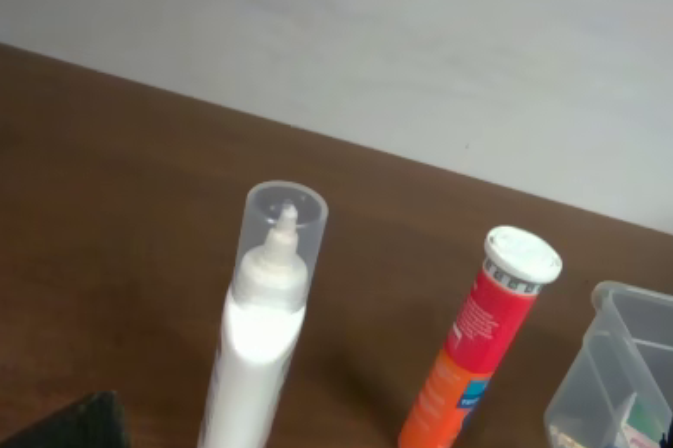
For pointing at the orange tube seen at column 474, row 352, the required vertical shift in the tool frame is down.
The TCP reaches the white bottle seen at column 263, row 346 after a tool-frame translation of 5 cm to the left, 6 cm down and 9 cm forward.
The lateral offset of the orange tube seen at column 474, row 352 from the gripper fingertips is 3 cm to the right.
